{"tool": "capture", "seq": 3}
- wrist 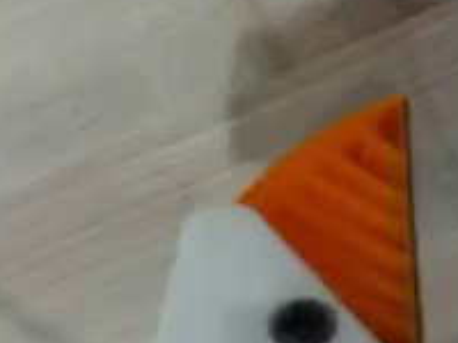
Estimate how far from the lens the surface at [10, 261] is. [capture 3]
36.4 centimeters

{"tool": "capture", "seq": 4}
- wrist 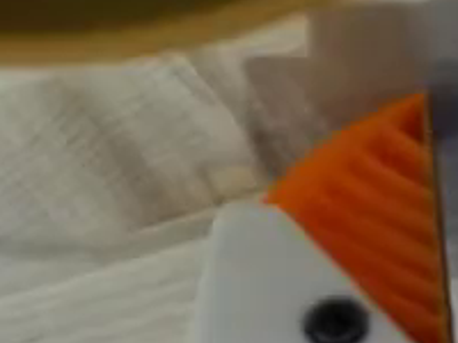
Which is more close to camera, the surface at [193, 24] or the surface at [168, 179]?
the surface at [193, 24]

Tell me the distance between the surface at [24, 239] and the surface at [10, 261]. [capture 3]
1.1 centimeters

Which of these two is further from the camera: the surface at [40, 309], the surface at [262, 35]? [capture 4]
the surface at [40, 309]

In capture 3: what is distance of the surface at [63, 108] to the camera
35.4 centimeters

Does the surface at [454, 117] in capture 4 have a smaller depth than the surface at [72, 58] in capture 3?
yes

